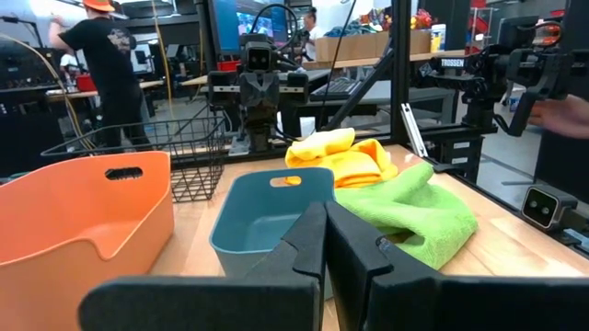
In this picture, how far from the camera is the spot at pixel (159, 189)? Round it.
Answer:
20 inches
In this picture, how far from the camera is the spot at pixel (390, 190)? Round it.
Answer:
18 inches
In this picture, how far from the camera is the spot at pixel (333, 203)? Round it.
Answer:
4 inches
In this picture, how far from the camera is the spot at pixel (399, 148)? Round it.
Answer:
31 inches
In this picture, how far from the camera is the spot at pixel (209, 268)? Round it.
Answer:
16 inches
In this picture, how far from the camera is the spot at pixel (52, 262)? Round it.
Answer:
9 inches
